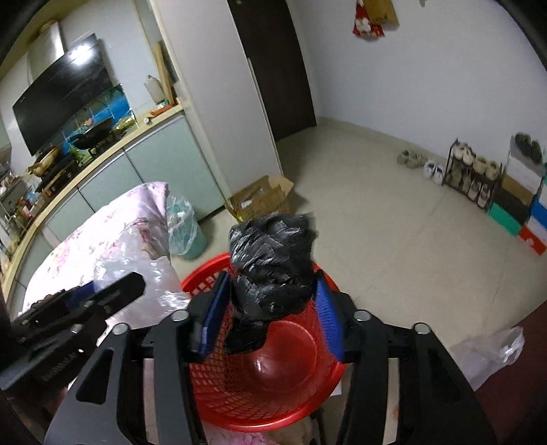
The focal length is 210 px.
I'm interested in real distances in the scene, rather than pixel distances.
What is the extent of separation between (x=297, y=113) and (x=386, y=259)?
1755 mm

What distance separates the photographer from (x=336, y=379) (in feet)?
0.427

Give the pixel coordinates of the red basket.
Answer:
(266, 376)

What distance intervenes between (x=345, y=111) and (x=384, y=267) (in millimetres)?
1602

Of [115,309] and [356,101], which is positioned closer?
[115,309]

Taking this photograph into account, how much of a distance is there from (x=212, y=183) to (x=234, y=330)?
4.160 ft

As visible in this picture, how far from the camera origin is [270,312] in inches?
3.80

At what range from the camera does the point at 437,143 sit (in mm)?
1130

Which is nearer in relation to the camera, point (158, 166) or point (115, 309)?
point (115, 309)

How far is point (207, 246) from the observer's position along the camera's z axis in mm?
1217

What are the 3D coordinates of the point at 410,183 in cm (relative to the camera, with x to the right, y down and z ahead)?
(92.4, -27.0, 116.2)

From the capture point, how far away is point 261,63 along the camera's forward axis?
59.20 inches

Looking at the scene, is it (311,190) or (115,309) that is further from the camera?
(311,190)

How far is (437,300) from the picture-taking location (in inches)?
25.82

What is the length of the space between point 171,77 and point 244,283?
1168 millimetres

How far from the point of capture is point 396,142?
147.2 centimetres

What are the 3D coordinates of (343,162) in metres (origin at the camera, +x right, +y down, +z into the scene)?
(0.554, -0.476, 1.501)

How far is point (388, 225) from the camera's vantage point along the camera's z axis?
1005 millimetres
